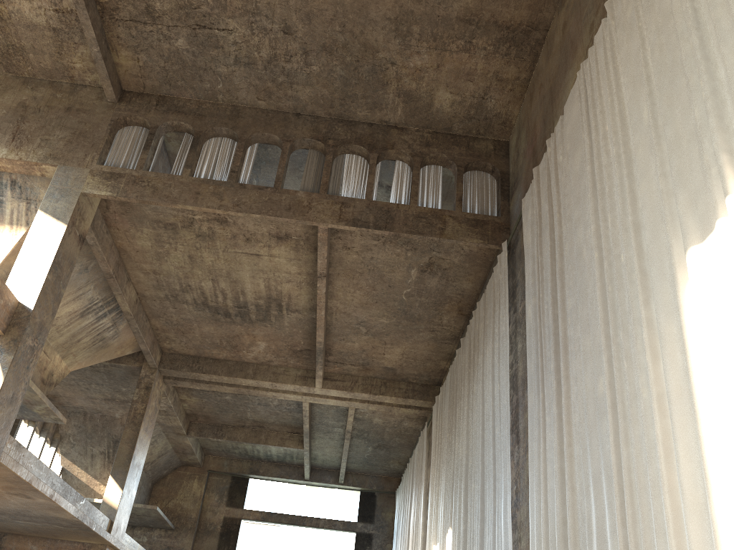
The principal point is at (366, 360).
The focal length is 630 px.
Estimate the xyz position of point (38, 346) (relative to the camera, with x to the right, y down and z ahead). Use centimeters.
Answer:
(-556, -22, 1066)

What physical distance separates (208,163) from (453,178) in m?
7.10

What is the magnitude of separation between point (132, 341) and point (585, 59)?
13.4 m

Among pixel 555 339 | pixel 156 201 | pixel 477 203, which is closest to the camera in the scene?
pixel 555 339

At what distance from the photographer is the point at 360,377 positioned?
1840 centimetres

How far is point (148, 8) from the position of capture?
1122 cm

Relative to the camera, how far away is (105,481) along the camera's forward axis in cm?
2265

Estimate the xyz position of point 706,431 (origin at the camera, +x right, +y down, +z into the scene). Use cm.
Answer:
(237, 50, 440)

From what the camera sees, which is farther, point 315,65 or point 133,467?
point 133,467

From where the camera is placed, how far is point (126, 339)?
17.1 m

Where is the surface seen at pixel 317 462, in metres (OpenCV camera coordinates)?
(-2.04, 4.18, 25.74)

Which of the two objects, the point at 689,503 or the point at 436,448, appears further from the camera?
the point at 436,448

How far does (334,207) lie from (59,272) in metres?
5.04

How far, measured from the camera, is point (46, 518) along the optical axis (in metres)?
13.5

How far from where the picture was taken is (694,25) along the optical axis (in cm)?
522

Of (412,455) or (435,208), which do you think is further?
(412,455)

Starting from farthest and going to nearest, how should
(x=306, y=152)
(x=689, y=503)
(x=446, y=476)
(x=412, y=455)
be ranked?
1. (x=412, y=455)
2. (x=306, y=152)
3. (x=446, y=476)
4. (x=689, y=503)

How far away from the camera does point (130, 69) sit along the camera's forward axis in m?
12.4

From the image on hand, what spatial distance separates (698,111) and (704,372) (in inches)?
84.6

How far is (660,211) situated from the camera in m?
5.55

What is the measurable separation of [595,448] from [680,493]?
1.73 m

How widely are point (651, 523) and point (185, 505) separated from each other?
75.1ft

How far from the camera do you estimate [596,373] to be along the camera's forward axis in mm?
6473
